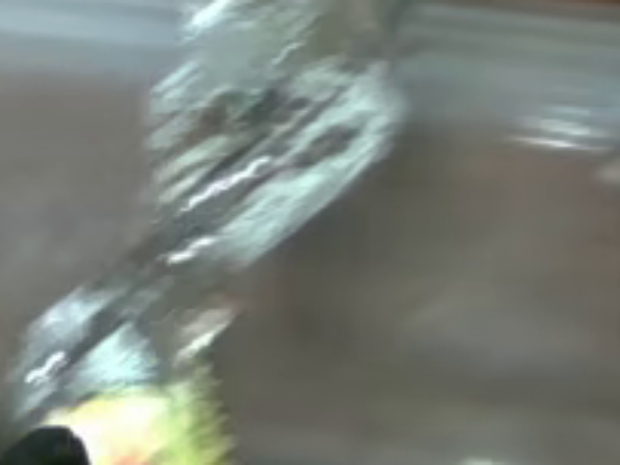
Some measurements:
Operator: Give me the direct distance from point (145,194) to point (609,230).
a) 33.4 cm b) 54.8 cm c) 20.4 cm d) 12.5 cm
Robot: d
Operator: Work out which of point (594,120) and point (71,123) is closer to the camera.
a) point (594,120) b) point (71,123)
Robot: a
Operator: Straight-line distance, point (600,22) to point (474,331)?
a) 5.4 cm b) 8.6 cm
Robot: b
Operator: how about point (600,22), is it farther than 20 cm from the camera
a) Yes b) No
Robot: a
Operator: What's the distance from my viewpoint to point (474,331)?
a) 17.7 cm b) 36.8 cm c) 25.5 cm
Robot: c
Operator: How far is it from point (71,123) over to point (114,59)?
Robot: 2.2 cm
